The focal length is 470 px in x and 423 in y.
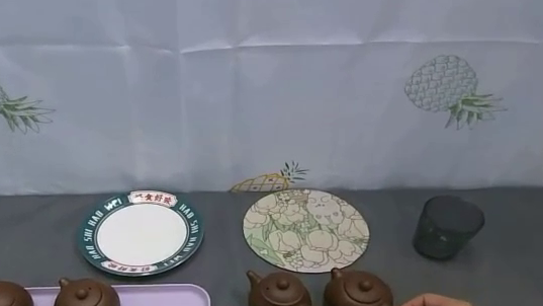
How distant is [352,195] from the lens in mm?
769

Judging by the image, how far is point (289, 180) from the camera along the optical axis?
763 millimetres

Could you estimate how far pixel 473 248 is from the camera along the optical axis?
0.696 metres

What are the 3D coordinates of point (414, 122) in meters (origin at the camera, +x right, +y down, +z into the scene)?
(0.201, -0.045, 0.723)

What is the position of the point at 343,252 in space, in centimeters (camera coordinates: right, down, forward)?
(10.2, 15.7, 66.7)

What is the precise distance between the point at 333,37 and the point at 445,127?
0.801 ft

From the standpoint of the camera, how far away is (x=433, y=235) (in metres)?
0.646

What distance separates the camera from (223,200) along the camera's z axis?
2.443 ft

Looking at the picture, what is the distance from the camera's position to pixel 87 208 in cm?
67.8

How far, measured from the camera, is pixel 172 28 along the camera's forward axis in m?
0.547

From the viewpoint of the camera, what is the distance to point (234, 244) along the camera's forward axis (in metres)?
0.657

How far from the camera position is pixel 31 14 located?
0.528 metres

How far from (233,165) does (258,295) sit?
0.255 m

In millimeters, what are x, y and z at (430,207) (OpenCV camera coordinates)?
(205, 82, 645)

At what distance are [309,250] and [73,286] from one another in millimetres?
327
